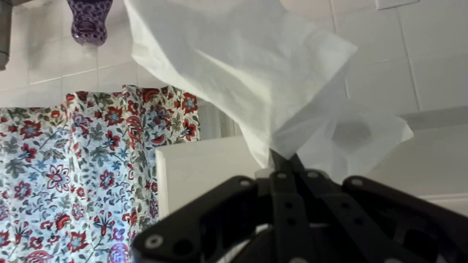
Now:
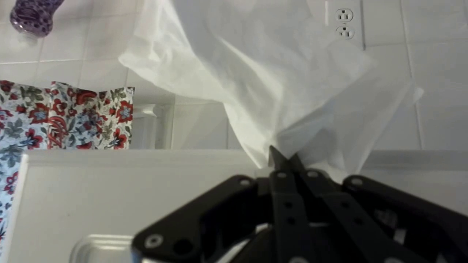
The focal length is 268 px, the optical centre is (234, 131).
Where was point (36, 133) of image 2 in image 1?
[113, 134]
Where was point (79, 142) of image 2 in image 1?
[153, 136]
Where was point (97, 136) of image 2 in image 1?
[167, 128]
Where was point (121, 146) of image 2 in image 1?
[192, 134]
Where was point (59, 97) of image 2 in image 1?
[131, 99]
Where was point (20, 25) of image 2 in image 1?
[82, 38]
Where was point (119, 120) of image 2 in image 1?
[185, 111]
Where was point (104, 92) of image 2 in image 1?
[166, 88]
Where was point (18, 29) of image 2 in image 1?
[80, 42]
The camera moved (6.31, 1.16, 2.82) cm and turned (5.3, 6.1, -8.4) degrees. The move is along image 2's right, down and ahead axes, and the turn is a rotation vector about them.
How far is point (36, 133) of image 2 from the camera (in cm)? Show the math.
Match in image 1: (113, 134)
Lens distortion: small
Corrected for the turn = (113, 134) rotated by (-5.3, -6.1, 8.4) degrees = (76, 139)
Disparity in x = 76 - 36 = 40 px
Pixels from centre = 76 - 234 = -158 px
Depth = (focal length * move right - pixels from centre * move ahead) / disparity = (268 * 6.31 - (-158) * 2.82) / 40 = (1691.08 - (-445.56)) / 40 = 2136.64 / 40 = 53.4 cm
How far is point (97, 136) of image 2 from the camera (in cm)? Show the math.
Match in image 1: (167, 128)
Lens distortion: small
Corrected for the turn = (167, 128) rotated by (-5.3, -6.1, 8.4) degrees = (135, 141)
Disparity in x = 135 - 97 = 38 px
Pixels from centre = 135 - 234 = -99 px
Depth = (focal length * move right - pixels from centre * move ahead) / disparity = (268 * 6.31 - (-99) * 2.82) / 38 = (1691.08 - (-279.18)) / 38 = 1970.26 / 38 = 51.8 cm
